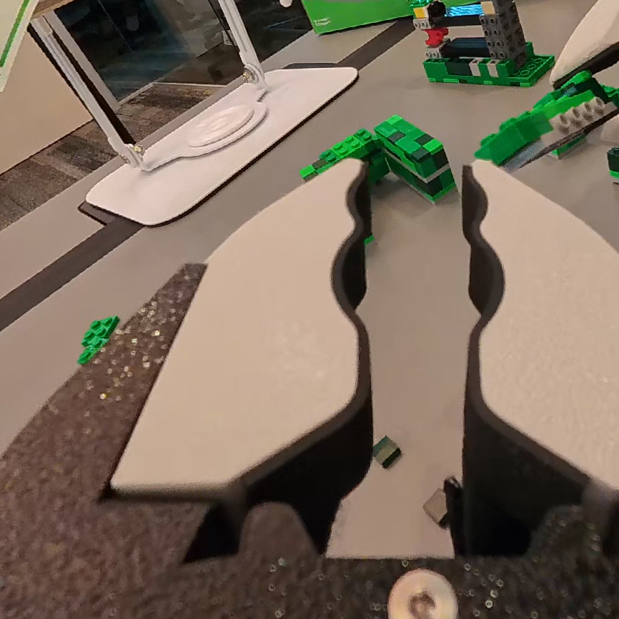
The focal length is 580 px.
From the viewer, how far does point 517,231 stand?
0.097 metres

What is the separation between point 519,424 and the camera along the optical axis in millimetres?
69

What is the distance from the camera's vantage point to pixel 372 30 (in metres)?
0.569

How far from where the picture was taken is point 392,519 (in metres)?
0.193

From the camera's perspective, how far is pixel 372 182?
335 mm

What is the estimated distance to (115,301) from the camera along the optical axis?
0.378 metres

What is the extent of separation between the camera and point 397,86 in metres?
0.434

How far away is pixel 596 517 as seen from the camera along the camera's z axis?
6.3 cm

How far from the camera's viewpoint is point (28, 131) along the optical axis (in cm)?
359.5
